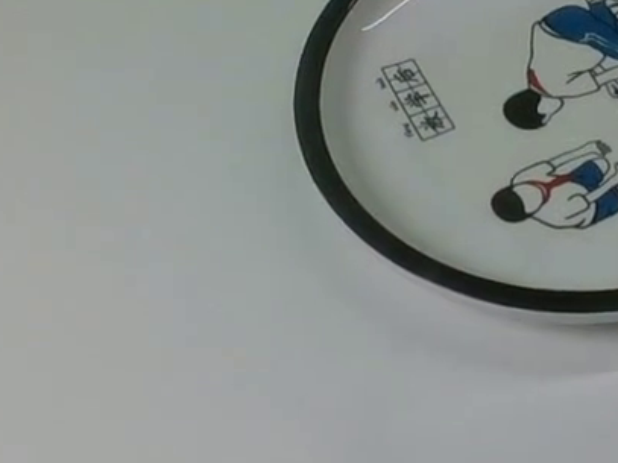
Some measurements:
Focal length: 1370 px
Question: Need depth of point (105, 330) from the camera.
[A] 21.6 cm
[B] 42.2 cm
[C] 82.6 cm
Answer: B

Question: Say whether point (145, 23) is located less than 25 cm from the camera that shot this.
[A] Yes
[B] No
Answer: B

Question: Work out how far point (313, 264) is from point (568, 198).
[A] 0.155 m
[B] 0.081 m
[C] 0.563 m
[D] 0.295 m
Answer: B

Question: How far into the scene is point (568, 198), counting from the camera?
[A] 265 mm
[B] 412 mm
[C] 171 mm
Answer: B

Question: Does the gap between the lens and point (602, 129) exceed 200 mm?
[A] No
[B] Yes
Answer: B

